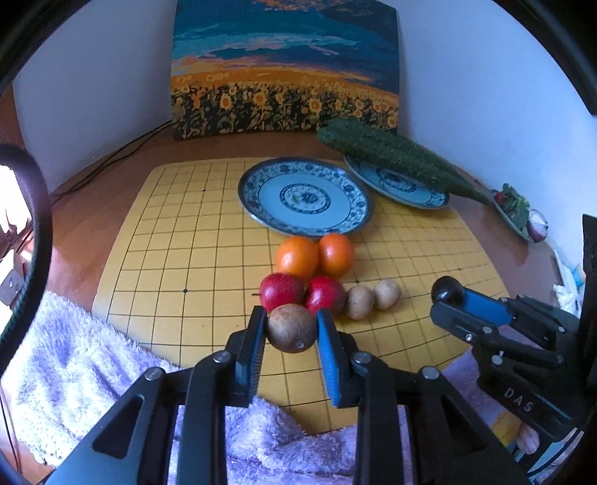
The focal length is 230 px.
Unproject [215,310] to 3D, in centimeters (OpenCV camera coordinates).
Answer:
(-5.3, 4.2, 16.0)

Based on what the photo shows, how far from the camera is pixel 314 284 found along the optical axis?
15.1cm

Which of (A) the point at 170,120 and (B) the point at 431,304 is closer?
(B) the point at 431,304

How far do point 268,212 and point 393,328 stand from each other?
160 mm

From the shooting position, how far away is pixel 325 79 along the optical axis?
35.4cm

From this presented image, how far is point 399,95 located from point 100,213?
68.5 cm

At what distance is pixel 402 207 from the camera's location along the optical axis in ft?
0.89

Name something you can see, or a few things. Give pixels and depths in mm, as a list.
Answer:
- brown round fruit (291, 327): 103 mm
- yellow grid board (194, 239): 202 mm

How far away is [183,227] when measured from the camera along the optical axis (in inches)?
8.24

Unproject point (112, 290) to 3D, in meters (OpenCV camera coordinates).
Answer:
(-0.154, 0.032, 0.156)

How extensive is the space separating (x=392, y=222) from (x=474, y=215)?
217 millimetres

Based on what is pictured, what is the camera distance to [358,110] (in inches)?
15.95

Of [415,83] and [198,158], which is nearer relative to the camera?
[198,158]

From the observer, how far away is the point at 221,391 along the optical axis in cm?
6.6

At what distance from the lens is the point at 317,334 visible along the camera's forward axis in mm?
109

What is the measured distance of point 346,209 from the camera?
0.24 metres

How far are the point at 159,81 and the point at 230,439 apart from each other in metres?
0.56

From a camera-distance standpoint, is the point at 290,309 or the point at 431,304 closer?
the point at 290,309
